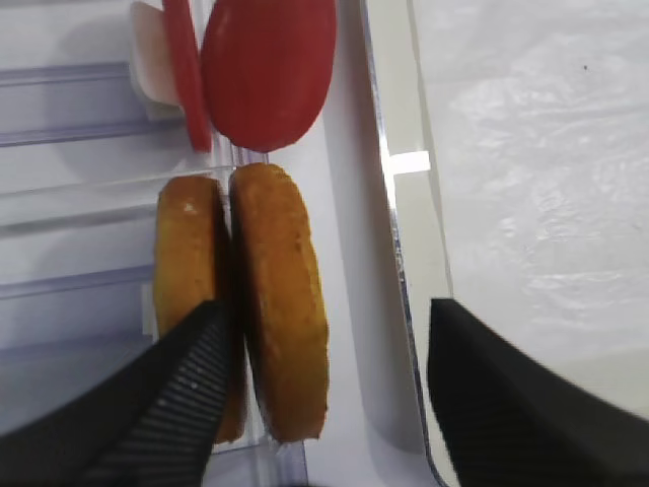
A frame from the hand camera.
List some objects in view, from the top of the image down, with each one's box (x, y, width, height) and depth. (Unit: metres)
- red toy food: [201, 0, 135, 152], 0.199 m
- red toy food: [163, 0, 49, 152], 0.166 m
- orange brown toy food: [230, 164, 99, 278], 0.126 m
- orange brown toy food: [153, 177, 92, 265], 0.143 m

